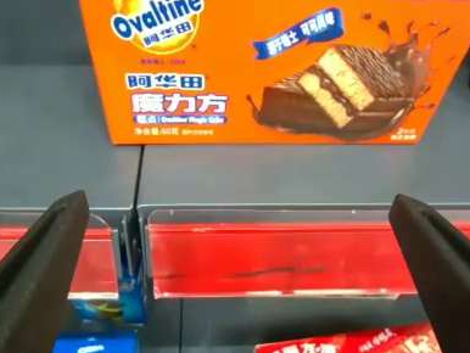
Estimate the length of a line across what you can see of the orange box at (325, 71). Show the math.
Physical span ≈ 16.6 cm
Endpoints: (96, 71), (454, 71)
Apparent span = 454 − 96 = 358 px
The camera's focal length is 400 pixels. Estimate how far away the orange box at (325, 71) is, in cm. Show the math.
Depth = focal length × physical span ÷ apparent span = 400 × 16.6 ÷ 358 = 18.5 cm
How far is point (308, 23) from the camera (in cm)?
16.7
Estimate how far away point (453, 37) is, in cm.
17.1
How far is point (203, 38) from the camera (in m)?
0.172
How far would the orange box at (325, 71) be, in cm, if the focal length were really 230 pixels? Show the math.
Depth = focal length × physical span ÷ apparent span = 230 × 16.6 ÷ 358 = 10.7 cm
